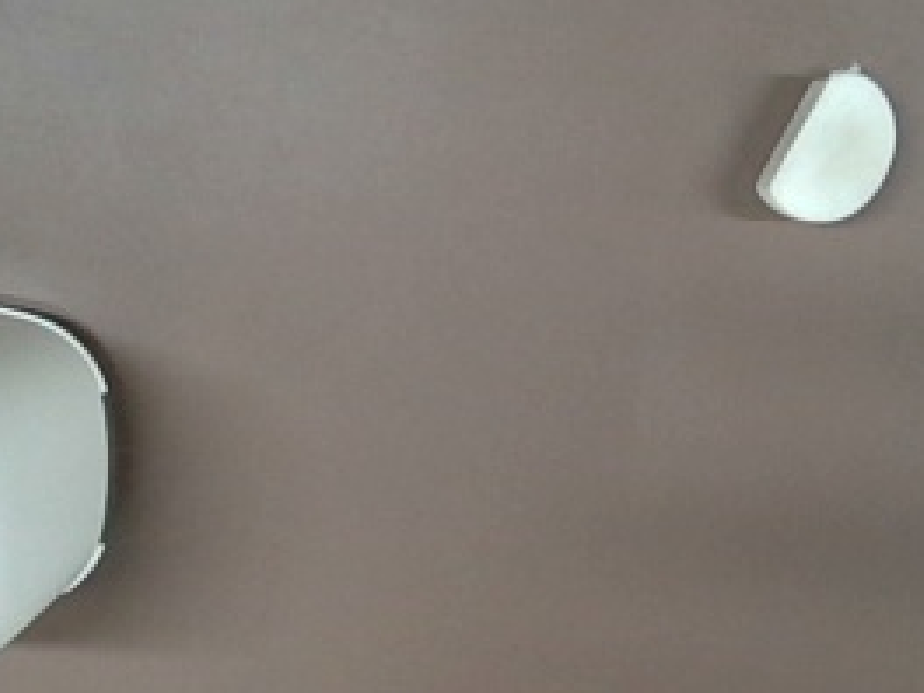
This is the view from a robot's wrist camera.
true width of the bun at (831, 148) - 0.046 m.
